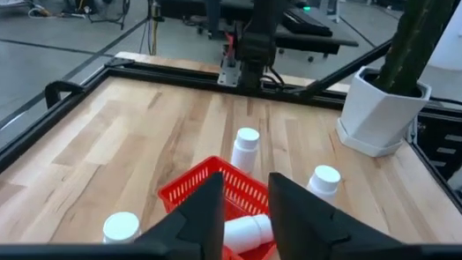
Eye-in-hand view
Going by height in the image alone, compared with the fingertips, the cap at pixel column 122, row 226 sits lower.
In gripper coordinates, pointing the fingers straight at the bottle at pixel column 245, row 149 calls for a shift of 2.8 cm to the right and 12.2 cm down.
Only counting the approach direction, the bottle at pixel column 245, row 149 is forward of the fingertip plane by 32.5 cm.
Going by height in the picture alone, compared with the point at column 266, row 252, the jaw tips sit higher.
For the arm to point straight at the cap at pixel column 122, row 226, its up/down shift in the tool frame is 13.3 cm down.
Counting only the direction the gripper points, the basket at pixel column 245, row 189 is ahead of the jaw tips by 25.7 cm.
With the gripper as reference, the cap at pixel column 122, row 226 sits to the left.
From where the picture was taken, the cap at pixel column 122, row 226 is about 29.2 cm away.
